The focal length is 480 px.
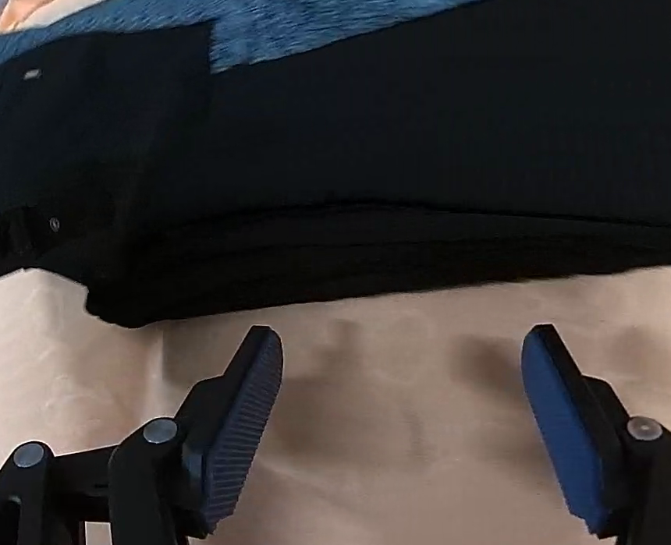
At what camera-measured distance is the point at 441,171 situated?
170mm

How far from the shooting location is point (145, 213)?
0.216 metres

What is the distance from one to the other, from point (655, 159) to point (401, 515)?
0.178 metres

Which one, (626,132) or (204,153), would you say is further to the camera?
(204,153)

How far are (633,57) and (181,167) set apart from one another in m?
0.204

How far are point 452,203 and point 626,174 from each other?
0.066 m

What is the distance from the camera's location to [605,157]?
0.151m

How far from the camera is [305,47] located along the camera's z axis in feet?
0.681

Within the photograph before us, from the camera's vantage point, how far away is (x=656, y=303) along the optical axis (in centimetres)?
16.4

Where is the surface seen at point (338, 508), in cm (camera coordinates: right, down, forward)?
(-0.2, 10.8, 20.0)

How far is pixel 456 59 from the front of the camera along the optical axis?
0.174 meters

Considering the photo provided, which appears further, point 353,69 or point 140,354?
point 140,354

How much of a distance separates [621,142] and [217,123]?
175 millimetres

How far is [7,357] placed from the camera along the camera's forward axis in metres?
0.314

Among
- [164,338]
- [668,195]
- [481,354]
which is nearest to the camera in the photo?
[668,195]

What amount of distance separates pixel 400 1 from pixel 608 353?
17.6cm

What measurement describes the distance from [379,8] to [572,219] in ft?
0.413

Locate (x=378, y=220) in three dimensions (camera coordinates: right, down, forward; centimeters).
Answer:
(1.6, -1.9, 17.8)

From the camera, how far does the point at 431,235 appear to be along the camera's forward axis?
172 mm

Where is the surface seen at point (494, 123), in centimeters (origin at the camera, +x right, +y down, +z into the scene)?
(5.8, -5.5, 16.5)

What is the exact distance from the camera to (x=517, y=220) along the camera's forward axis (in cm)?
16.0

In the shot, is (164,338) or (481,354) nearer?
(481,354)

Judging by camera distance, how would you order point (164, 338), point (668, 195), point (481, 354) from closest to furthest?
1. point (668, 195)
2. point (481, 354)
3. point (164, 338)
